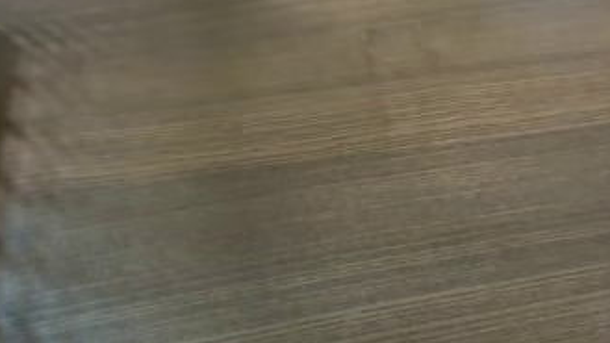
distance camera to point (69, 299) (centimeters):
25.4
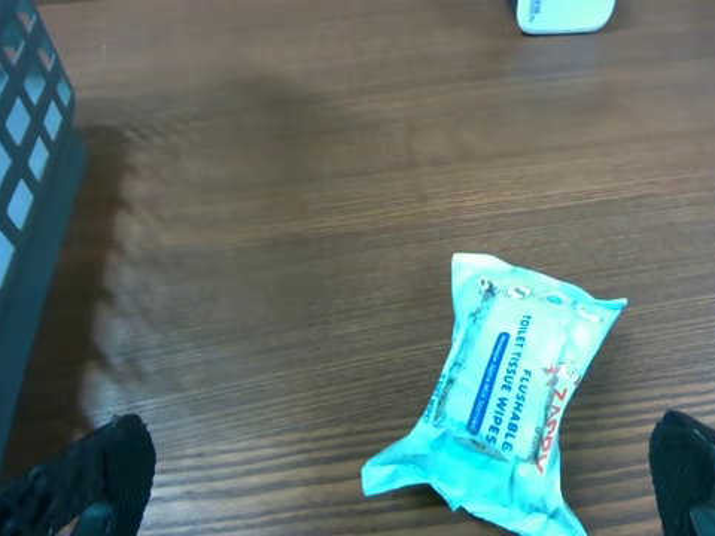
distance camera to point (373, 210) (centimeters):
30.4
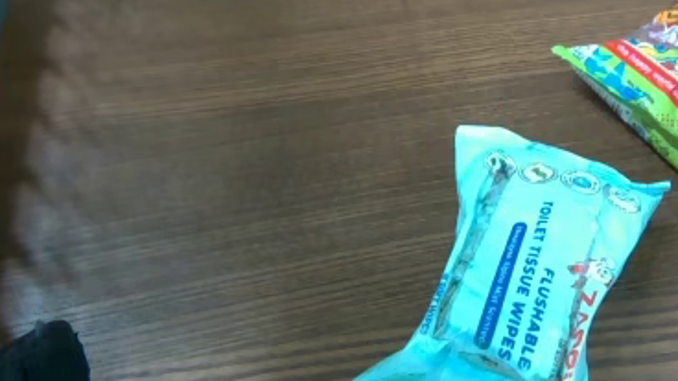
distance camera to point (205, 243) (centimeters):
25.3
